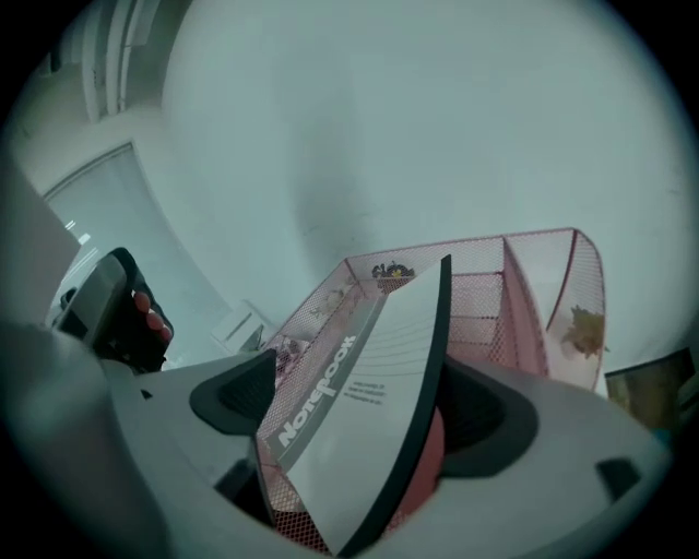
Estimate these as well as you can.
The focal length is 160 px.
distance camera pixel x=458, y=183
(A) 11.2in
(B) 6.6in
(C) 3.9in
A
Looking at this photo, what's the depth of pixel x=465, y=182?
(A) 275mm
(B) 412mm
A
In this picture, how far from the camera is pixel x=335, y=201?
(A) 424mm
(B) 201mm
A
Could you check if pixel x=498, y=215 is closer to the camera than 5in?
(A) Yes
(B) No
B
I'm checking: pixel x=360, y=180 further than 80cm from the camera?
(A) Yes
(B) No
B
